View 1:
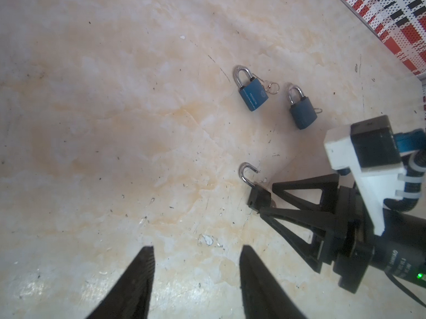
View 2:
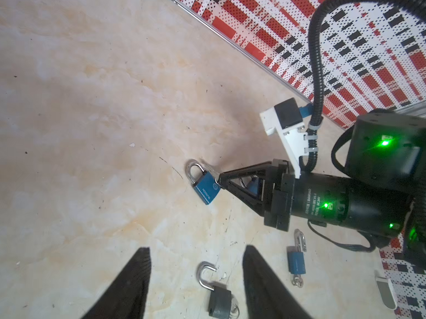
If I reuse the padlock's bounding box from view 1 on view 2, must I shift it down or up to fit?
Down
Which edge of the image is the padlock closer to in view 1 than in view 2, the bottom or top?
Top
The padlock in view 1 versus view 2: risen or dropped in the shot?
Risen
